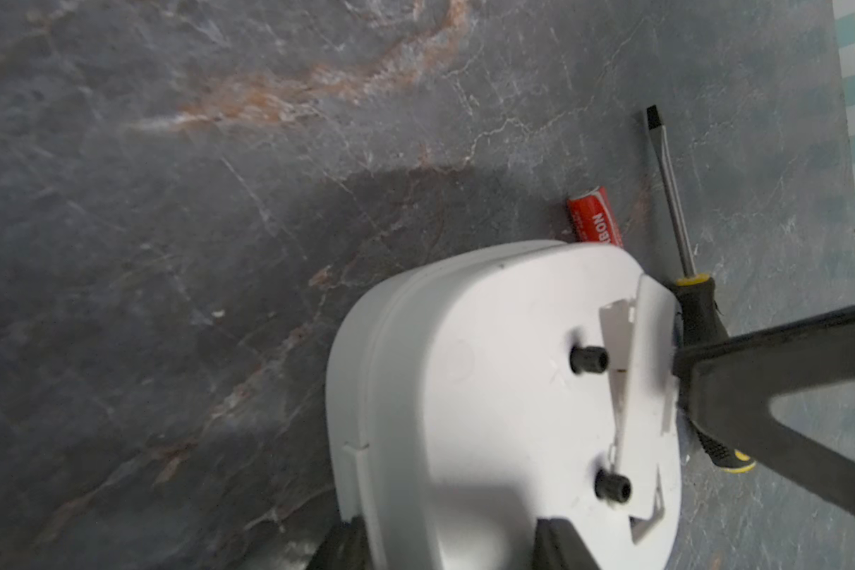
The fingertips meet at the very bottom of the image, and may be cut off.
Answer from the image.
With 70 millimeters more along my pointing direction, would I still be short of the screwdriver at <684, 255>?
Yes.
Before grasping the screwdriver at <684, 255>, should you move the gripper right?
Yes.
